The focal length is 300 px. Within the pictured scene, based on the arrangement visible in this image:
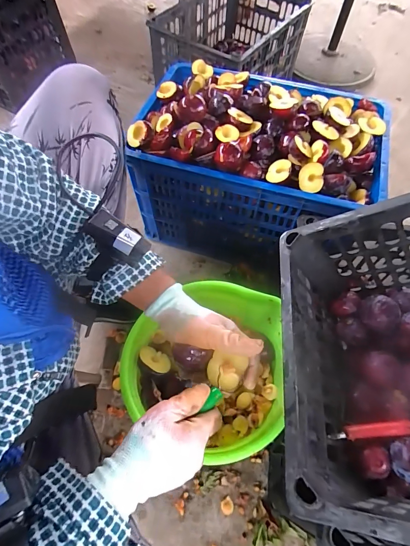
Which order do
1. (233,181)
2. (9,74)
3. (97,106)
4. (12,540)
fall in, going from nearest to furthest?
(12,540)
(97,106)
(233,181)
(9,74)

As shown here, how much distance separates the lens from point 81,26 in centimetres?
135.2

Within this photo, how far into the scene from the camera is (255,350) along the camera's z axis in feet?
1.156

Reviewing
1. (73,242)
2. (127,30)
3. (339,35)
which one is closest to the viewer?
(73,242)

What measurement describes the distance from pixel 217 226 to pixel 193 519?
60.8cm

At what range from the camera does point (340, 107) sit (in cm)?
64.3

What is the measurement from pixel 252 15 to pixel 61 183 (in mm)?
1232

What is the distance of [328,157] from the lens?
580 millimetres

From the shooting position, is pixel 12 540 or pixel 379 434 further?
pixel 379 434

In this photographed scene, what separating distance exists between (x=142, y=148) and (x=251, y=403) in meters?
0.527

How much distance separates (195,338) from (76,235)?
7.27 inches

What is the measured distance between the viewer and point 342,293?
21.11 inches

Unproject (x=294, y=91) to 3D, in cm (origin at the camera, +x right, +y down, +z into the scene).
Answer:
(21.0, -42.5, 71.3)

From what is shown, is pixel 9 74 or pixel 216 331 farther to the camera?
pixel 9 74

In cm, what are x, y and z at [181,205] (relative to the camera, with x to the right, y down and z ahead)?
(-5.5, -16.1, 72.3)

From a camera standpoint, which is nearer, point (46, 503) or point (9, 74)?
point (46, 503)

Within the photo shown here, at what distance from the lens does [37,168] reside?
32.0 centimetres

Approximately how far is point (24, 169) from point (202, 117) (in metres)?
0.409

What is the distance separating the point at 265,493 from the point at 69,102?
0.765 meters

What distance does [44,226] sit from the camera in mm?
337

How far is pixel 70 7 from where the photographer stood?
1396 millimetres

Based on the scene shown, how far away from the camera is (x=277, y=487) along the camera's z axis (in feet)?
1.939

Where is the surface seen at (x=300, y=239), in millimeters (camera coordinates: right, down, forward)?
(137, -47, 433)
